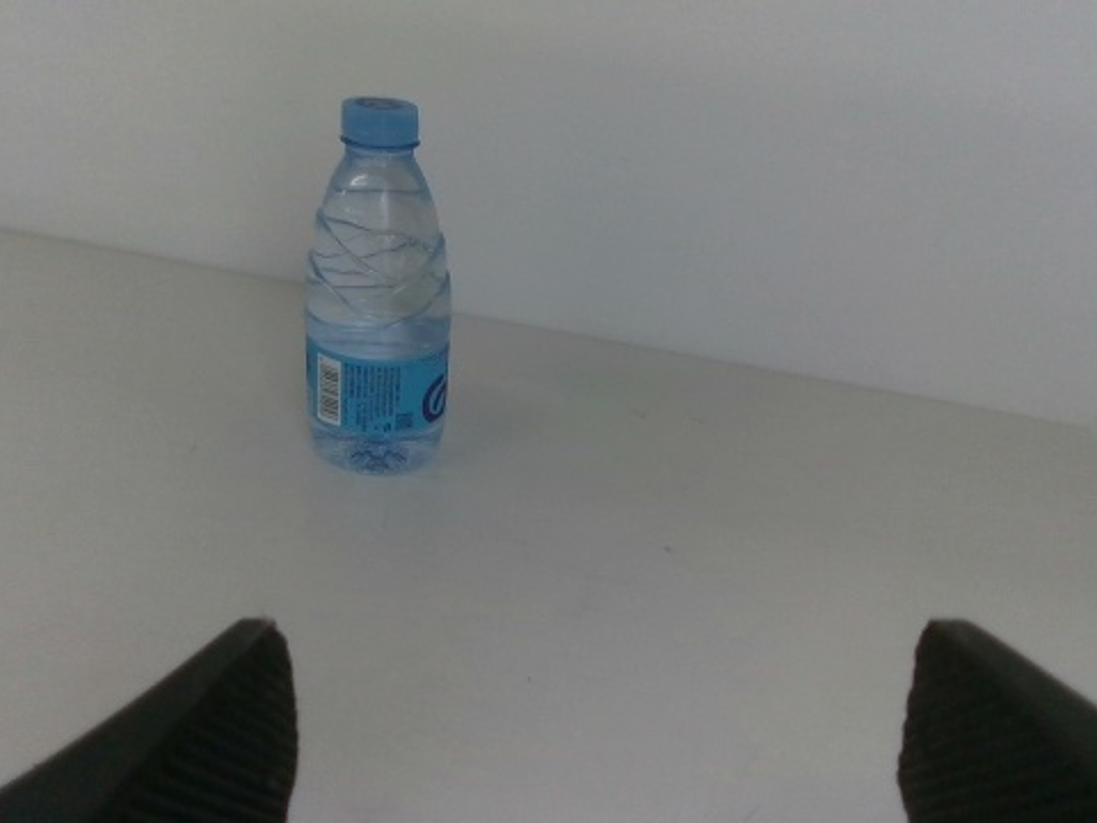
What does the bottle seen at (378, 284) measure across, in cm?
6.1 centimeters
